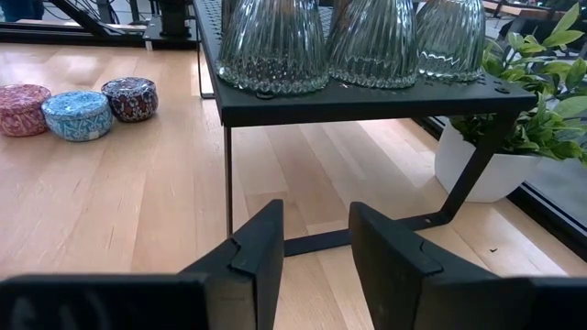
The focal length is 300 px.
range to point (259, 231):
8 cm
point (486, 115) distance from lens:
26 cm
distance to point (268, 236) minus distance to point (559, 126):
-18 cm
